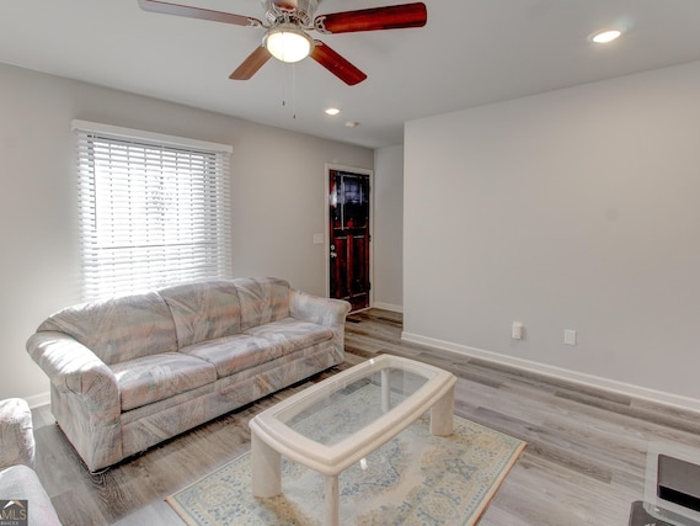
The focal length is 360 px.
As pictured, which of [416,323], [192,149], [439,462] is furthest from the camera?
[416,323]

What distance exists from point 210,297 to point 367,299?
10.0ft

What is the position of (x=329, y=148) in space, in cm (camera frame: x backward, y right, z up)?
(-501, -29, 157)

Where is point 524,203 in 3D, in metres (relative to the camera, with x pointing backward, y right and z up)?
(-3.42, 1.62, 0.55)

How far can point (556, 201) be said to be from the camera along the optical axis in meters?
3.25

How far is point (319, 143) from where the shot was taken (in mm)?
4855

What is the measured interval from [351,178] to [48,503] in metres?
4.77

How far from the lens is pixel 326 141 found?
16.3 feet

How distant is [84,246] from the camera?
9.41 ft

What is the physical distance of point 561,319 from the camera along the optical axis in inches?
129

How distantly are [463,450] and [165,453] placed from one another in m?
1.83

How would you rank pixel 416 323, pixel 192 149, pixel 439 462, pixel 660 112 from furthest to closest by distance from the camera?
pixel 416 323 → pixel 192 149 → pixel 660 112 → pixel 439 462

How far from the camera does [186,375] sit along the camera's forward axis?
238 cm

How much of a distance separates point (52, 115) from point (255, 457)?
9.39 feet

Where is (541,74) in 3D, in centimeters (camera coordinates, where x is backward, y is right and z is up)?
(-282, 146, 144)

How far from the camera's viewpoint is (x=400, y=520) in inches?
67.9

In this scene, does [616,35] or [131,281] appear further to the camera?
[131,281]

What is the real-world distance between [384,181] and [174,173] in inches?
127

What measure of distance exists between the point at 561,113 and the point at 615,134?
46 cm

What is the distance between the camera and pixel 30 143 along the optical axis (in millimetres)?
2609

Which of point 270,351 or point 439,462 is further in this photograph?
point 270,351

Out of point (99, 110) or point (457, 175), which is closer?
point (99, 110)

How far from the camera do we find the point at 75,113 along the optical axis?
110 inches
